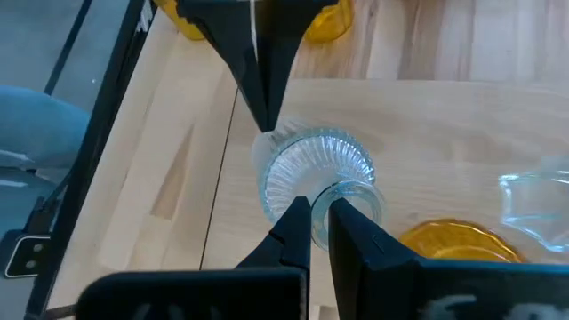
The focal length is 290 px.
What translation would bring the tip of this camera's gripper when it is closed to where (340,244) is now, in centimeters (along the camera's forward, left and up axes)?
(-3.3, -0.3, -0.3)

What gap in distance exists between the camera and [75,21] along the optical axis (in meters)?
1.730

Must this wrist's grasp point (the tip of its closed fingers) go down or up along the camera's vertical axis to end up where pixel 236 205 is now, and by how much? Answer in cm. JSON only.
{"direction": "down", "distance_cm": 3.0}

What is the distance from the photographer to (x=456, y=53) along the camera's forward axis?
29.7 cm

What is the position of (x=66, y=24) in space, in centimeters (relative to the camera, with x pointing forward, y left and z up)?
(173.8, 136.2, 82.6)

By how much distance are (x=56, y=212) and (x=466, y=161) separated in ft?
1.452

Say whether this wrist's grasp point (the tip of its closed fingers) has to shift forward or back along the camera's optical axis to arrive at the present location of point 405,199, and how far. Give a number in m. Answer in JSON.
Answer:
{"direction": "forward", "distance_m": 0.121}

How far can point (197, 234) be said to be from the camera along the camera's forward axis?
0.314 metres

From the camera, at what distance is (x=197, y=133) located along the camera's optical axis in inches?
13.68

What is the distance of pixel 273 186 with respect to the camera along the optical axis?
0.436ft

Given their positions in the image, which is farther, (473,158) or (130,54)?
(130,54)

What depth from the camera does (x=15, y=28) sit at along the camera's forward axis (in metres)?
1.849

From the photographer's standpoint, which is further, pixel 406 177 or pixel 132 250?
pixel 132 250

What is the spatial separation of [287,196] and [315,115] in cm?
15.1

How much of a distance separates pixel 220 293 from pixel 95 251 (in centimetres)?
38.8

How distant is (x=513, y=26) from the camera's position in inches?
11.42

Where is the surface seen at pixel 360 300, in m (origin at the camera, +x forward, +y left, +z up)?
(0.062, -0.015, -0.030)

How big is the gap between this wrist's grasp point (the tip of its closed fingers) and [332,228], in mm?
22

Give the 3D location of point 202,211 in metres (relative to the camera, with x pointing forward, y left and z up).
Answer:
(0.320, 0.097, -0.056)

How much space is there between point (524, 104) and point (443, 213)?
0.109m

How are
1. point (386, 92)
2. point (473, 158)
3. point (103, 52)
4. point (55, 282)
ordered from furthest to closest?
point (103, 52)
point (55, 282)
point (386, 92)
point (473, 158)

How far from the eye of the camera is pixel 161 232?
325 millimetres

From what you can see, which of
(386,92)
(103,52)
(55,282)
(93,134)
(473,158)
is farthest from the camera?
(103,52)

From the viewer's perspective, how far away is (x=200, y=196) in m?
0.325

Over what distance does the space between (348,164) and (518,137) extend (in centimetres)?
18.0

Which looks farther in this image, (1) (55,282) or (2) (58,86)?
(2) (58,86)

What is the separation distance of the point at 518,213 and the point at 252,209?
228 mm
